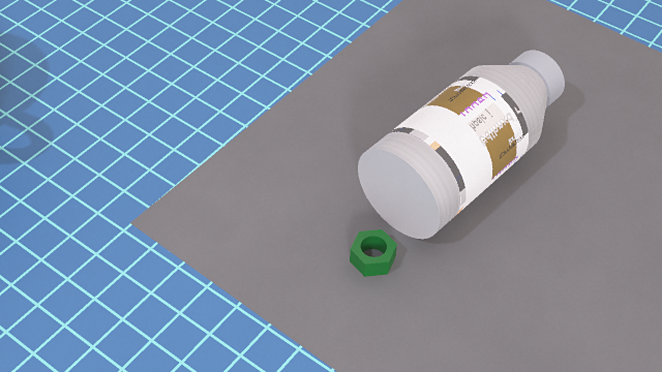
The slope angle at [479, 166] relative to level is 62 deg.
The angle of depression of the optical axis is 49 deg.
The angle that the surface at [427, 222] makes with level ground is 90 deg.
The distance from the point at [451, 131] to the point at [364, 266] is 2.9in.
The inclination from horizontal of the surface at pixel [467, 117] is 11 deg.
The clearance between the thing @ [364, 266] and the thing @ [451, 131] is 0.4in.
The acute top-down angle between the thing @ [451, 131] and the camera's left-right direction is 46 deg.
